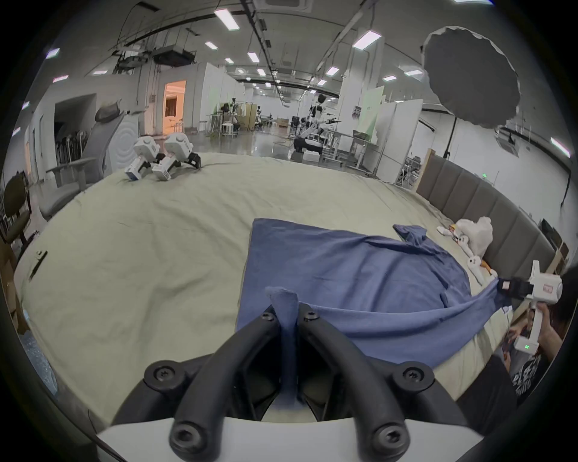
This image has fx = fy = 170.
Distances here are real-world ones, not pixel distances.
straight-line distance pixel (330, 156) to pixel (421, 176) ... 3.179 meters
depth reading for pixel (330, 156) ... 3.865 meters
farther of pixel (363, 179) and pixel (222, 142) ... Pixel (222, 142)
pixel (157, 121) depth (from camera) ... 4.175 meters
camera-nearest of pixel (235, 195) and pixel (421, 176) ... Pixel (235, 195)
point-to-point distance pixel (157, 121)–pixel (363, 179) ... 7.287 meters
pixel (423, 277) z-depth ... 0.334 meters
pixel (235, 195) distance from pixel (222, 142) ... 4.287 meters
